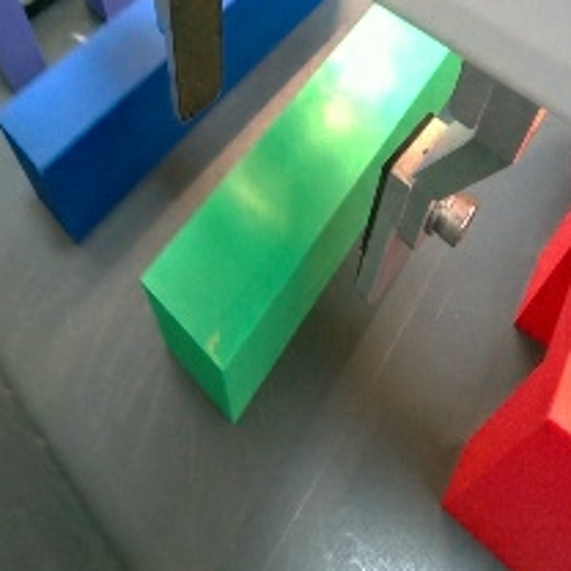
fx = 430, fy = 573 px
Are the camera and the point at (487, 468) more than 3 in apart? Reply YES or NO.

YES

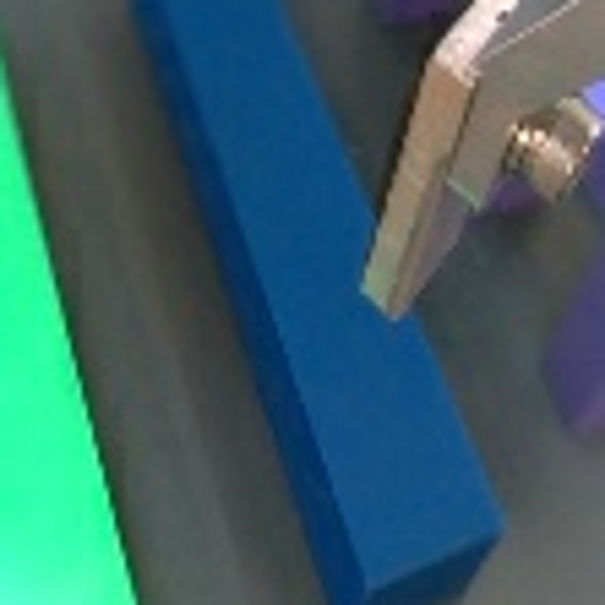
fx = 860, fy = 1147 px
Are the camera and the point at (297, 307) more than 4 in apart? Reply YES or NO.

YES

